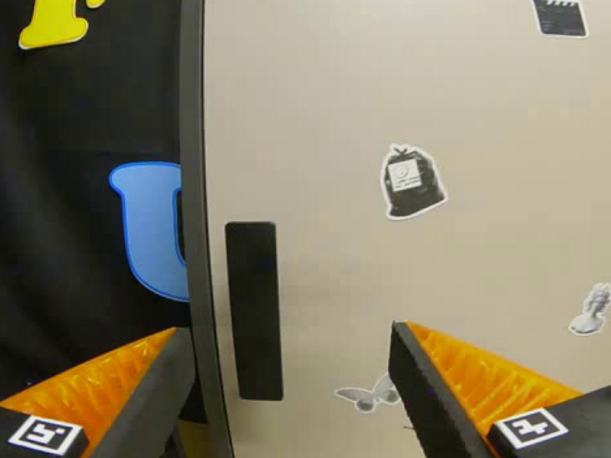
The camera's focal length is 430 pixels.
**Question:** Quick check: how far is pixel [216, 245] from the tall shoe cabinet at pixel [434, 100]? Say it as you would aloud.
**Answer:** Seven inches.

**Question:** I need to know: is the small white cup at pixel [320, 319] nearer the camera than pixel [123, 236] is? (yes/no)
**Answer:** Not in this picture.

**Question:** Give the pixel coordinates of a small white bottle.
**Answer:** Not in this picture.

